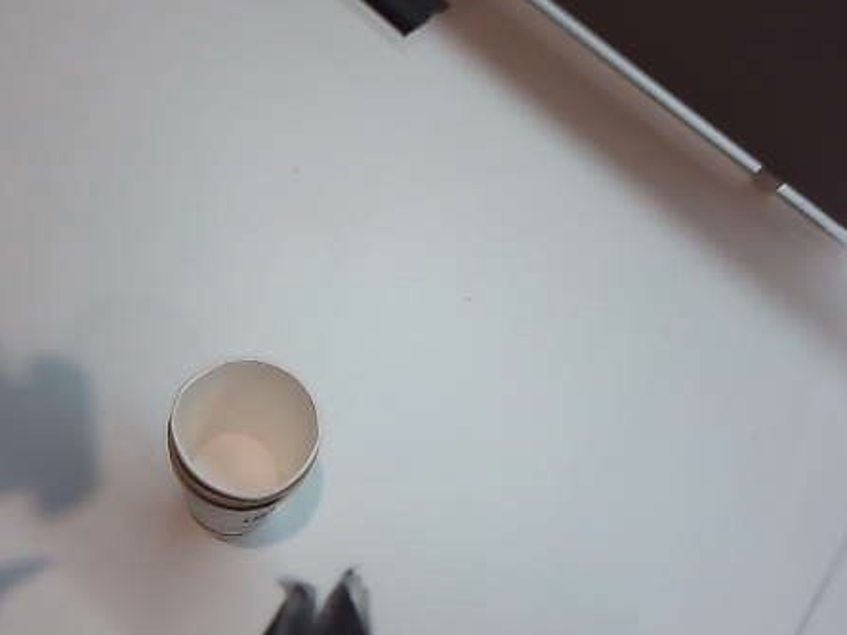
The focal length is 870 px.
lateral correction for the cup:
Left 9.1 centimeters.
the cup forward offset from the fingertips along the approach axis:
31.7 centimeters.
